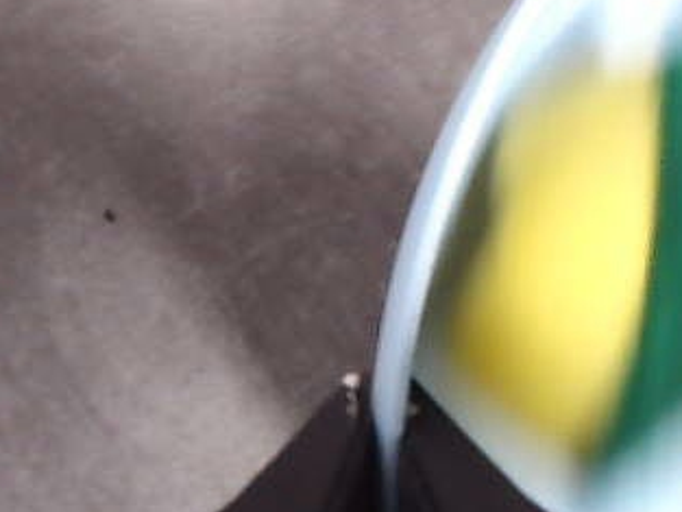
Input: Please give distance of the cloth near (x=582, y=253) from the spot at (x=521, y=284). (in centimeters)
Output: 1.3 centimeters.
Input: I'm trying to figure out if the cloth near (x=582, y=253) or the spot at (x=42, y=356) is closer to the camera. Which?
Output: The cloth near (x=582, y=253).
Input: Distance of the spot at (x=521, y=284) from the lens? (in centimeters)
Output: 14.8 centimeters.
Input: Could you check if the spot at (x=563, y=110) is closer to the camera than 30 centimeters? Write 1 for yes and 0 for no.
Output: 1
